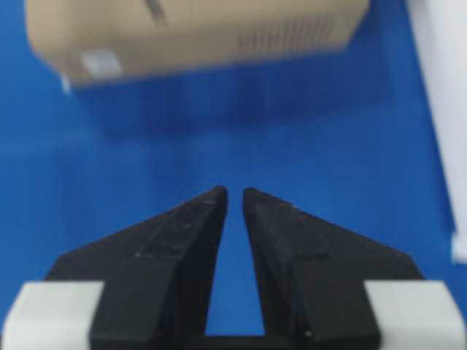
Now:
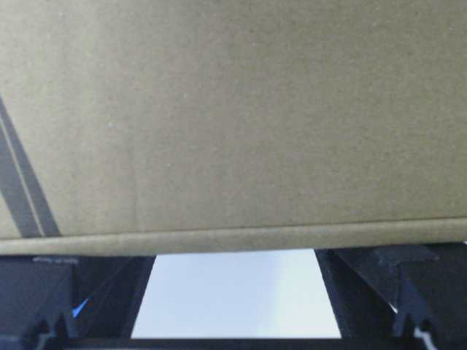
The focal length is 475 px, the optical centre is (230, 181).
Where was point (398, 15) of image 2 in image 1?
out of view
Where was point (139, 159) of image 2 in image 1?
out of view
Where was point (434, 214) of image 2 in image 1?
out of view
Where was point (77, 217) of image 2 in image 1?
out of view
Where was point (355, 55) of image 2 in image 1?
out of view
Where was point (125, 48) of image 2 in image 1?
out of view
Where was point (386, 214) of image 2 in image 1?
out of view
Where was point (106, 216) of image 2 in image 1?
out of view
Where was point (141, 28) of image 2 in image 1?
out of view
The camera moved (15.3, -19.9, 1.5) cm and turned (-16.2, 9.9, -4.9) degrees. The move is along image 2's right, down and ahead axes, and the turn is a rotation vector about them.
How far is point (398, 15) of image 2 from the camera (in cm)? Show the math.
Match in image 1: out of view, so can't triangulate
Estimated depth ≈ 8.0 cm
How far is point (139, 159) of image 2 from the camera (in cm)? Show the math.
Match in image 1: out of view, so can't triangulate
Estimated depth ≈ 8.9 cm
